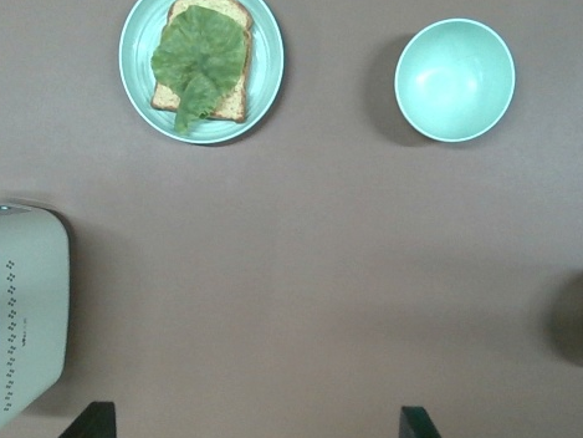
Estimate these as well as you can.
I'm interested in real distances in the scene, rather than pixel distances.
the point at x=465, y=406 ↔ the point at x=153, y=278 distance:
456 mm
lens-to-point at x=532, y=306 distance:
626 mm
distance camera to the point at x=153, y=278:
639 mm
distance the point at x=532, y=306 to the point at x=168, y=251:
485 mm
